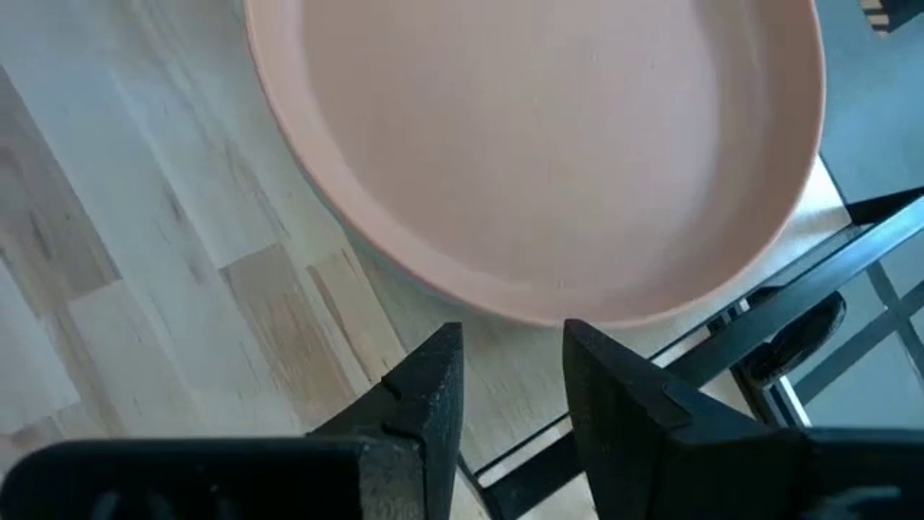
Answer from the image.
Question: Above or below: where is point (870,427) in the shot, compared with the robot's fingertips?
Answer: Point (870,427) appears below the robot's fingertips in the shot.

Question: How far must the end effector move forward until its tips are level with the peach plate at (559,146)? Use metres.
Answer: Approx. 0.068 metres.

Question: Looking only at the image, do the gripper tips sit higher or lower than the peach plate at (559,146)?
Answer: The gripper tips are lower in the image.

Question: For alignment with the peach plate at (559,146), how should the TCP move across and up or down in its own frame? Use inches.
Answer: Move 0.8 inches to the right and 1.4 inches up.

